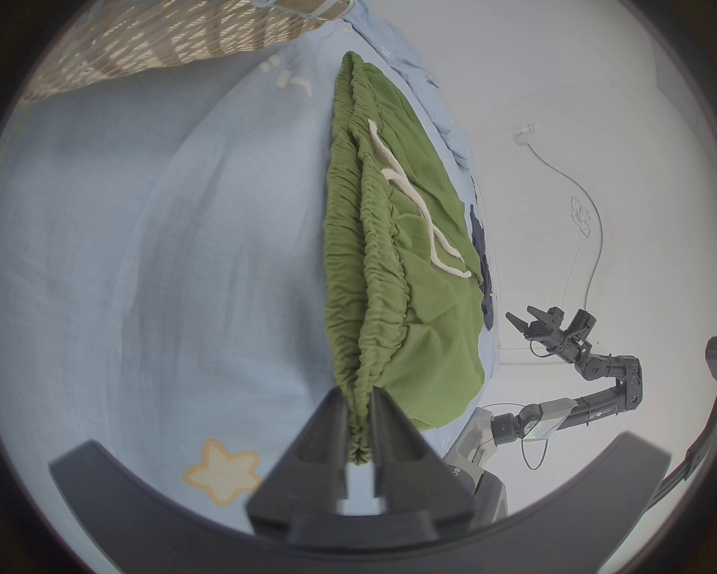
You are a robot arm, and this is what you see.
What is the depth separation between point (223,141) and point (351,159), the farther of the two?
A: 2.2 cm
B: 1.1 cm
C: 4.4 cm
C: 4.4 cm
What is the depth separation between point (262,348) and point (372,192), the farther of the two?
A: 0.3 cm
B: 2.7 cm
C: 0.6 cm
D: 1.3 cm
B: 2.7 cm
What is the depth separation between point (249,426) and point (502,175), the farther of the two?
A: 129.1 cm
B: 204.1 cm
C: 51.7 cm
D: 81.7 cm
D: 81.7 cm
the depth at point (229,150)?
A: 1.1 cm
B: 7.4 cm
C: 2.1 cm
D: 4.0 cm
B: 7.4 cm
